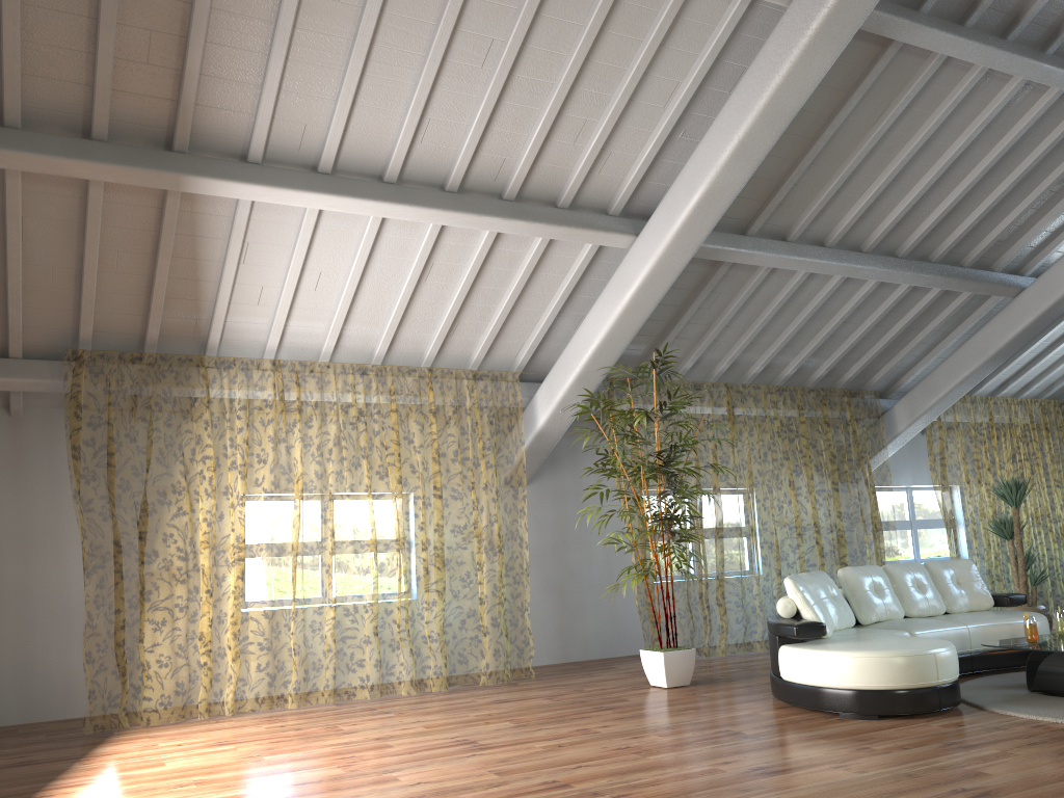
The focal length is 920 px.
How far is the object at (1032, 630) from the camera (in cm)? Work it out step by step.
Edge pixels: (1027, 612), (1033, 645)
Actual size ≈ 20.6 cm
Size in the image = √((1033 − 1027)² + (645 − 612)²) = 34 px
Depth = focal length × actual size ÷ size in the image = 920 × 20.6 ÷ 34 = 557.4 cm
